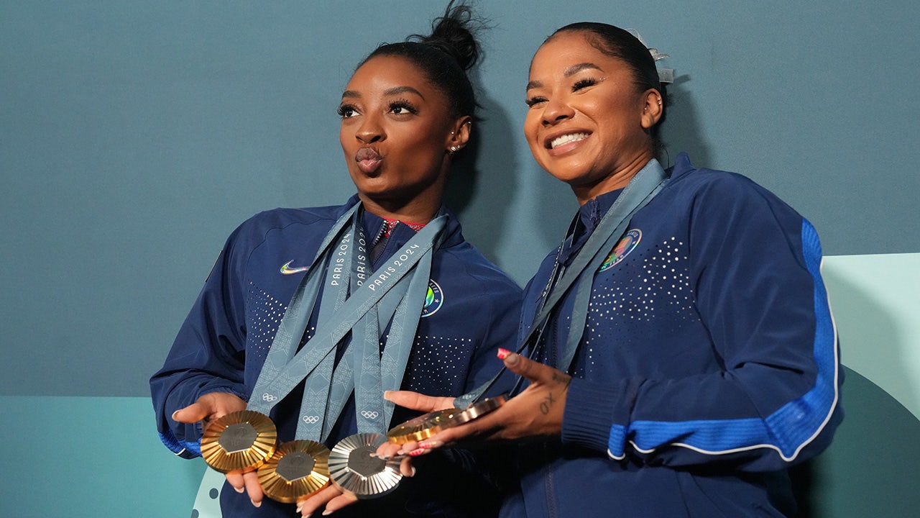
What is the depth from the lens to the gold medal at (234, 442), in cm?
229.6
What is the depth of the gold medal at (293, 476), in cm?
228.9
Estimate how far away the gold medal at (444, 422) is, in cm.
216.7
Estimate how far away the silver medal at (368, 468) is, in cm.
225.3
